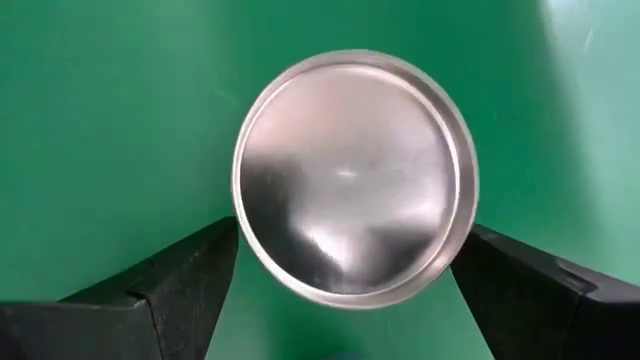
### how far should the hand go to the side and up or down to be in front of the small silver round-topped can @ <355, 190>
Move the gripper 0.0 cm to the right and 1.9 cm up.

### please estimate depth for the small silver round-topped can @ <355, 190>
Roughly 9.6 cm.

